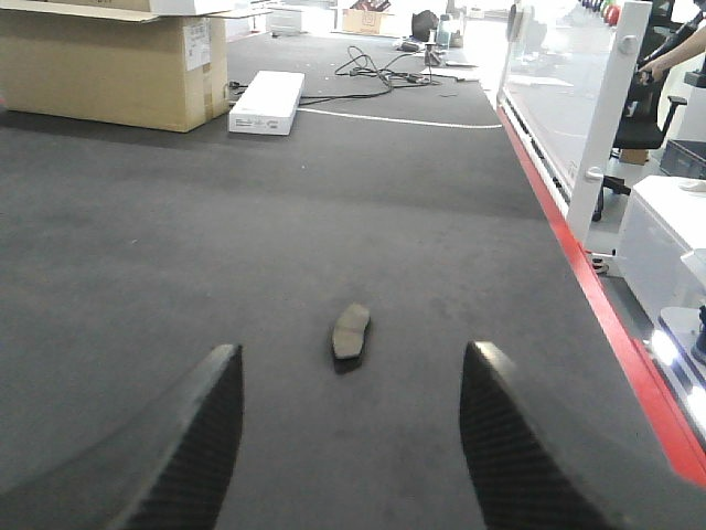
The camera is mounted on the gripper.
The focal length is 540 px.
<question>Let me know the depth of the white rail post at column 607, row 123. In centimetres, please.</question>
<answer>83.5 cm</answer>
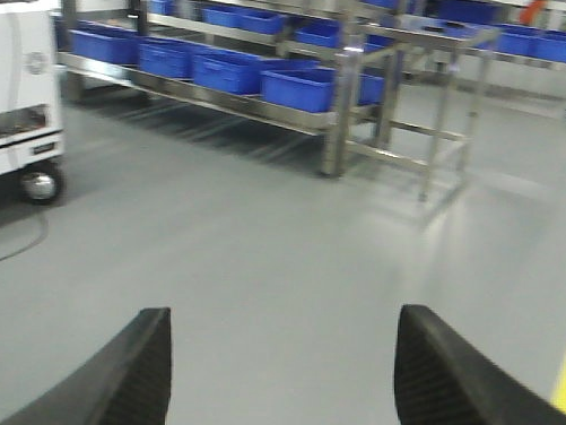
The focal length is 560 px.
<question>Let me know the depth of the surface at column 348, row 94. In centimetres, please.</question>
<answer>271.8 cm</answer>
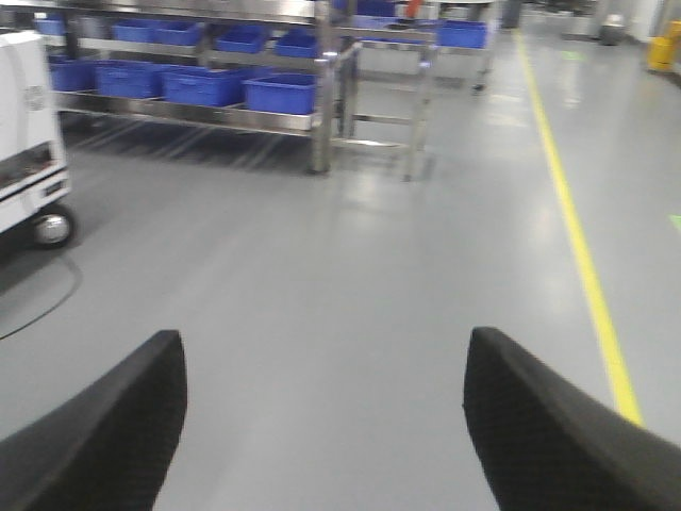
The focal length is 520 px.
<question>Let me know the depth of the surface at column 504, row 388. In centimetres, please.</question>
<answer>10.9 cm</answer>
